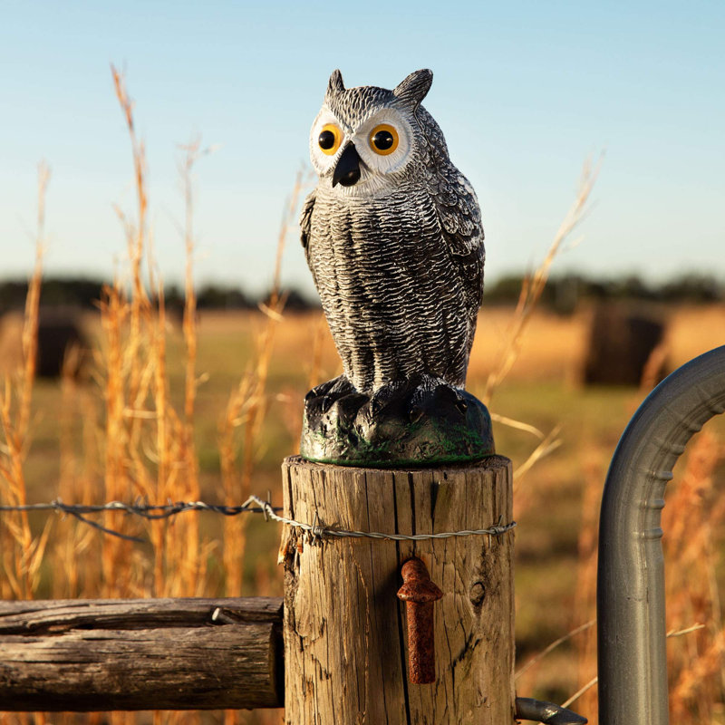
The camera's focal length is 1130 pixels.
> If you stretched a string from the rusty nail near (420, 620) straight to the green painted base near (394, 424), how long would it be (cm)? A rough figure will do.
20 cm
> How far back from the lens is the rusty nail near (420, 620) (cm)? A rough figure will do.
107 cm
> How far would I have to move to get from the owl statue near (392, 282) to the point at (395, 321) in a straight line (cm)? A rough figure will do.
4 cm
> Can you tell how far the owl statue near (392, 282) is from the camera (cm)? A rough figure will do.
120 cm
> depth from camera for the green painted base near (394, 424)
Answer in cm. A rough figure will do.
114 cm
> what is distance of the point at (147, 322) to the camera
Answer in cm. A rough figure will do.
161 cm
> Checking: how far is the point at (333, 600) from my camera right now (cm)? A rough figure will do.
111 cm
